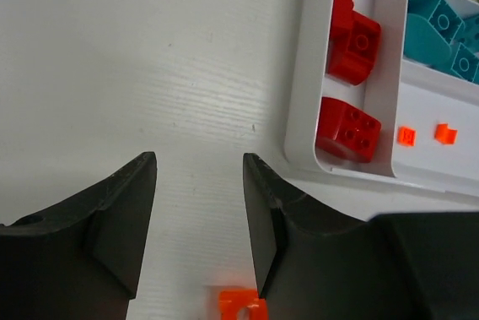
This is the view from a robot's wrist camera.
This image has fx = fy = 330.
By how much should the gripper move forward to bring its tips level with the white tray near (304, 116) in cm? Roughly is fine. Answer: 8cm.
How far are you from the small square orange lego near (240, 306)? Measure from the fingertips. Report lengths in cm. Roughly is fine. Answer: 16cm.
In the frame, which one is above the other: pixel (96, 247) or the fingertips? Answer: The fingertips.
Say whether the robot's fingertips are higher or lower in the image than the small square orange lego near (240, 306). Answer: Higher.
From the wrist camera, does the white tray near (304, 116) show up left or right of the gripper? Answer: Right.
